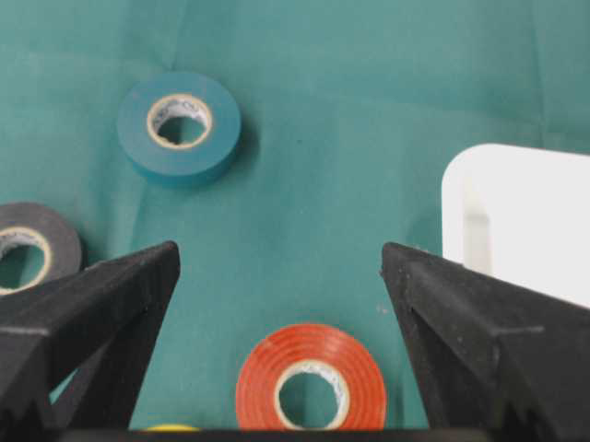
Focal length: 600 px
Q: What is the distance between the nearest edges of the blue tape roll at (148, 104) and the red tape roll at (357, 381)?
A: 3.6 inches
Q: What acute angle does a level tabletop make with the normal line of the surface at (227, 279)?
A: 90 deg
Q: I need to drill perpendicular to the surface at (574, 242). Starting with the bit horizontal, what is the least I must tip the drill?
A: 89 deg
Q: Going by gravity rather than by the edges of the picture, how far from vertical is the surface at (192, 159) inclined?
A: 90 deg
